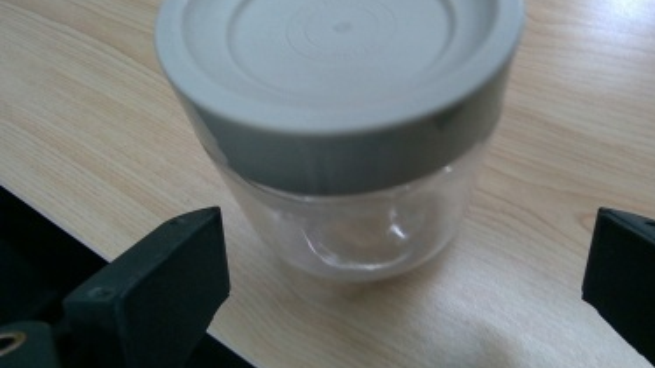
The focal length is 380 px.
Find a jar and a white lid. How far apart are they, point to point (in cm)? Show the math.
Jar: pixel (338, 83), depth ≈ 7.8 cm
White lid: pixel (323, 65), depth ≈ 8.1 cm
Gap in the image plane ≈ 0.6 cm
Depth gap = 8.1 − 7.8 = 0.3 cm
Distance = √(gap in the image plane² + depth gap²) = √(0.6² + 0.3²) = 0.7 cm
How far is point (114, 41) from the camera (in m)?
0.22
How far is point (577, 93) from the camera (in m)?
0.19
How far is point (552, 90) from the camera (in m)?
0.19
